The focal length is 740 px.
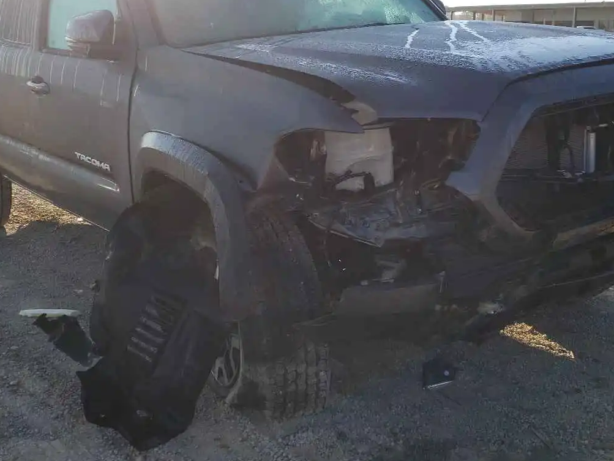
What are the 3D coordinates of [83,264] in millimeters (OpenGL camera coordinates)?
(-1545, -233, -5156)

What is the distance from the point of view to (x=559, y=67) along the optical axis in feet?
8.68

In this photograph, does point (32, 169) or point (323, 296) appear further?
point (32, 169)

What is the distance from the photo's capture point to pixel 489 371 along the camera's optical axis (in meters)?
3.53

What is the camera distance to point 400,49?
284 centimetres

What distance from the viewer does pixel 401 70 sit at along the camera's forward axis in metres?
2.59

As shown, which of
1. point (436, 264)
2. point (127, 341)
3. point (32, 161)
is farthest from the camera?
point (32, 161)

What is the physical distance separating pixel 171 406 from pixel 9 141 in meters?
2.55

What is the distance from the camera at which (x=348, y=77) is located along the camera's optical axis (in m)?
2.53

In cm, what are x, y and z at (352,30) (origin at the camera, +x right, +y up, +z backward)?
(21, 93, -347)

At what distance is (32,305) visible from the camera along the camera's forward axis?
4418mm

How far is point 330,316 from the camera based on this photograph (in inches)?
97.4

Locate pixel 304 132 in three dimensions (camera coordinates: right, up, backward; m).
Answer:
(-0.01, 0.34, -2.60)

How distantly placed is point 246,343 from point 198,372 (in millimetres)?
347

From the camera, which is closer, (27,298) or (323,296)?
(323,296)

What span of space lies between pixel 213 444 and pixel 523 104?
1.76 meters

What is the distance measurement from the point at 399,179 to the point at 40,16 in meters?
2.65

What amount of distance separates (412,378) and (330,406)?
18.2 inches

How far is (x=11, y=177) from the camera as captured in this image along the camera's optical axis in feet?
16.2

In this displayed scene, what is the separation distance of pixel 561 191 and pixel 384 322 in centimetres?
88

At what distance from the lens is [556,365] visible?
3561mm

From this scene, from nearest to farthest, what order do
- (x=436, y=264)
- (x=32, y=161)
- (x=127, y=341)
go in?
1. (x=436, y=264)
2. (x=127, y=341)
3. (x=32, y=161)
